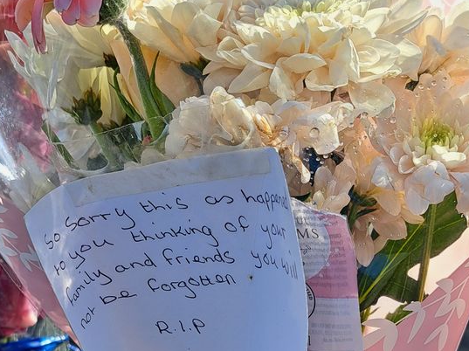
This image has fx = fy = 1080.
> How much is the distance from the cream flower @ (x=257, y=129) to the flower stem @ (x=142, y=79)? Tell me briefly.
Somewhere around 5.2 cm.
> Give me the depth of point (x=241, y=114). Tell me briefly.
Roughly 35.4 cm.
> Along the viewing direction, how far away is the green leaf @ (x=408, y=257)? Tell me briefly.
It's about 41.1 cm away.
